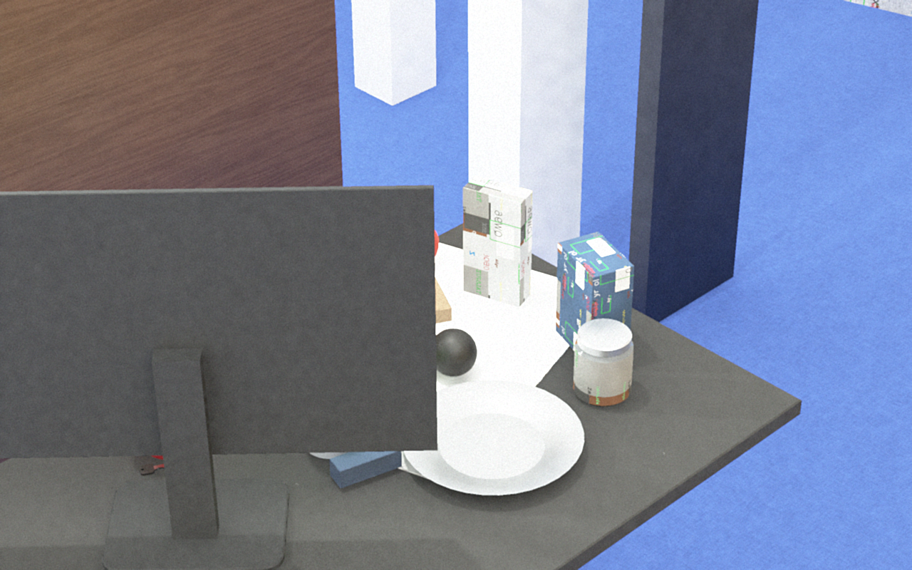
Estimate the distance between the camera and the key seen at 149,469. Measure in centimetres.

Approximately 245cm

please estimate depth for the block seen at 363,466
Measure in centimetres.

Approximately 242cm

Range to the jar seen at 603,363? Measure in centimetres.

Approximately 251cm

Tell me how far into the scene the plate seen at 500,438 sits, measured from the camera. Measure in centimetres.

Approximately 249cm

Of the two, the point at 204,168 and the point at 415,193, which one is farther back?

The point at 204,168

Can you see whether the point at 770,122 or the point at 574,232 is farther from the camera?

The point at 770,122

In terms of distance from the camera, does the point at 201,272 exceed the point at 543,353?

No

